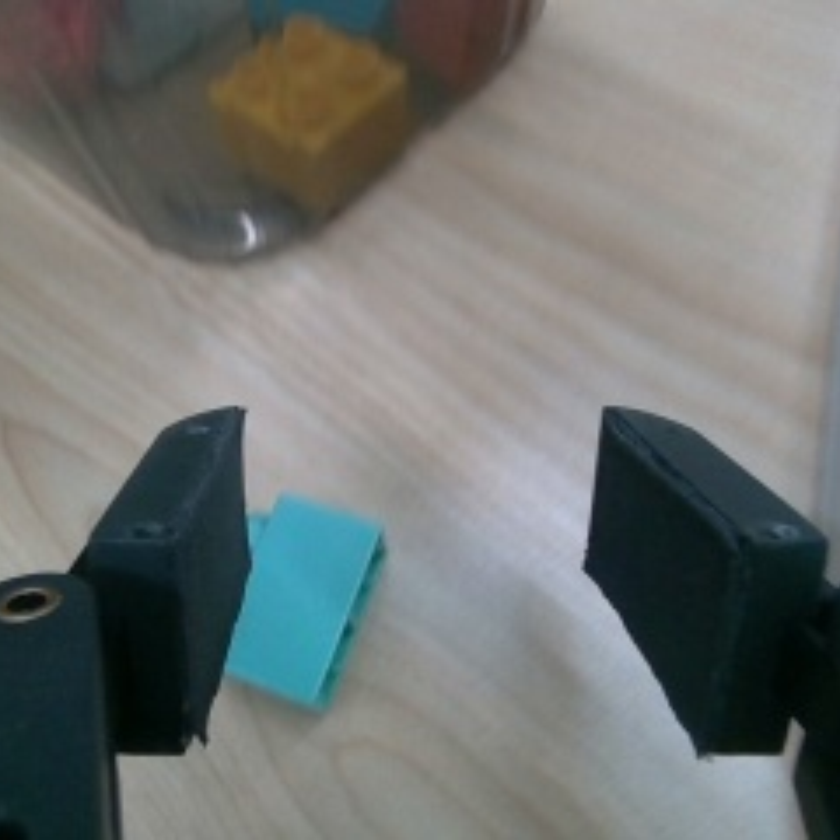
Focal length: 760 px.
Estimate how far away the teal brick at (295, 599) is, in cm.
12.4
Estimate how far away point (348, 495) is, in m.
0.148
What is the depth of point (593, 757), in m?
0.124
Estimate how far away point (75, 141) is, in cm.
19.9
